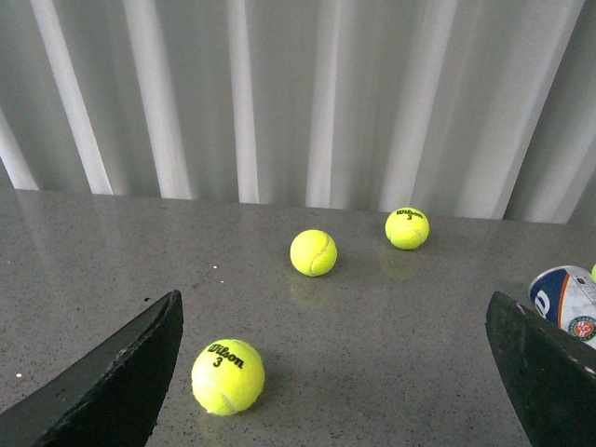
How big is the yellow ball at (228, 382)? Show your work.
Real size: about 6.5 cm
Edges: (228, 339), (228, 415)
Size in the image = 415 - 339 = 76 px
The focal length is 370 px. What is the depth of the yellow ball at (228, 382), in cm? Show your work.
Distance from the camera = focal length * real size / size in the image = 370 * 6.5 / 76 = 31.6 cm
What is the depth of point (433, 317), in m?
0.476
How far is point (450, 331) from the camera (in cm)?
45.6
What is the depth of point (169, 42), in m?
0.572
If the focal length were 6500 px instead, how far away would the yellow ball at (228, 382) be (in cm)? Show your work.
Distance from the camera = focal length * real size / size in the image = 6500 * 6.5 / 76 = 555.9 cm
